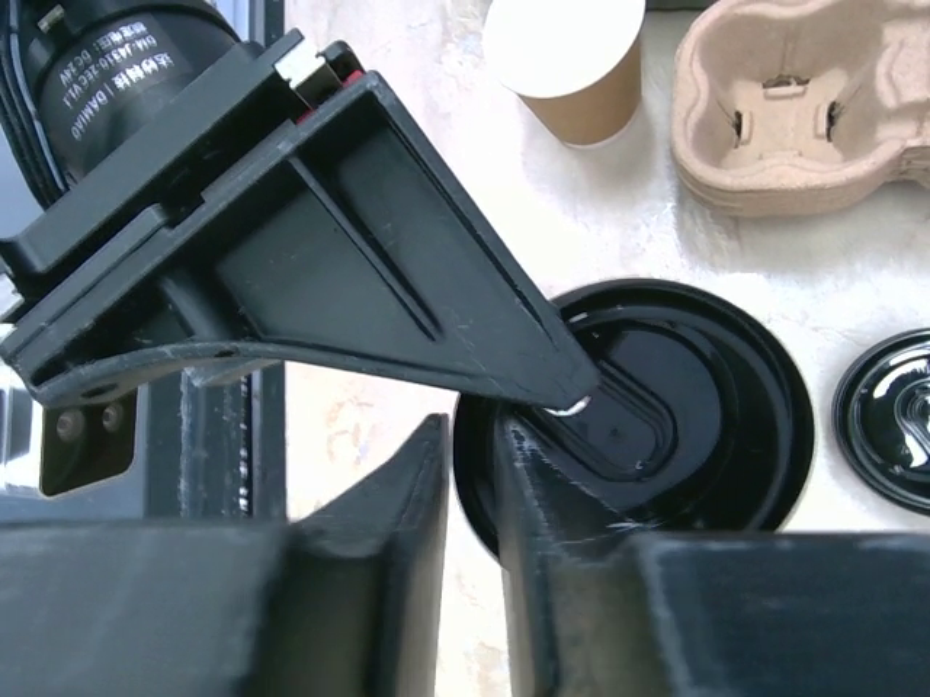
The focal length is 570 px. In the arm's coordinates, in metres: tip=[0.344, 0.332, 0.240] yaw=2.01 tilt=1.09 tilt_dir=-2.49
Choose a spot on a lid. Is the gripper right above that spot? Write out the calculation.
Lid: pixel (882, 392)
Going straight down, the gripper lands at: (471, 425)
Gap right in the picture ≈ 0.139 m
Gap up in the picture ≈ 0.023 m
Picture right, in the arm's axes = (cos(yaw), sin(yaw)) = (cos(2.01), sin(2.01)) = (-0.425, 0.905)
Picture up, in the arm's axes = (-sin(yaw), cos(yaw)) = (-0.905, -0.425)
Move = gap right · picture right + gap up · picture up = 0.139 · (-0.425, 0.905) + 0.023 · (-0.905, -0.425) = (-0.080, 0.116) m
Goal = tip + move = (0.344, 0.332) + (-0.080, 0.116) = (0.264, 0.448) m
Distance to move = √((-0.080)² + 0.116²) = 0.141 m
Lined up (within 0.02 m)? 0.141 ≥ 0.02, so no
